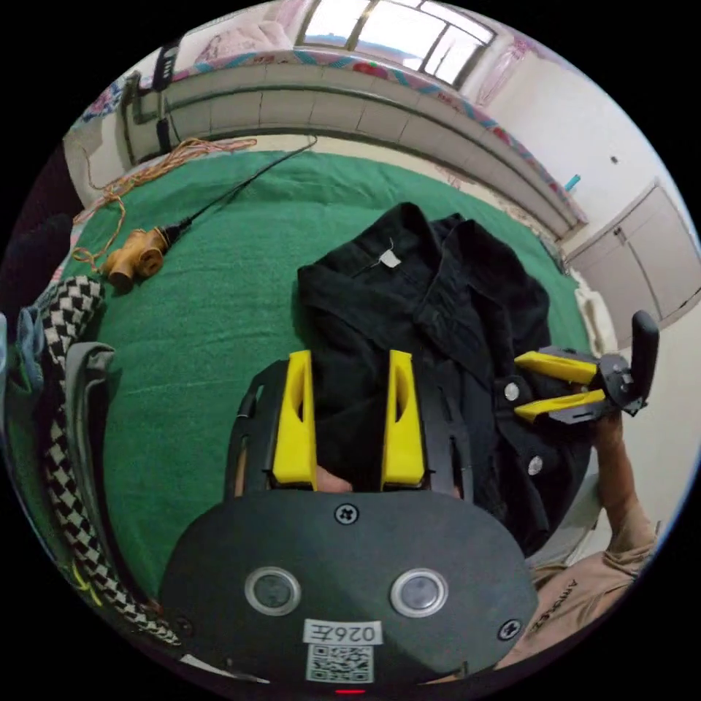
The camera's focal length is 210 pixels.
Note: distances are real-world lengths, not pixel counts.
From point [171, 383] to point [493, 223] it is 27.2 inches.
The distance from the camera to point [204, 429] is 5.3 inches.
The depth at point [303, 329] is 7.1 inches.
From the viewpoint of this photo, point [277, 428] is 3.0 inches away.
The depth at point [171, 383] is 5.4 inches.
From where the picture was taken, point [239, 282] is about 7.1 inches away.
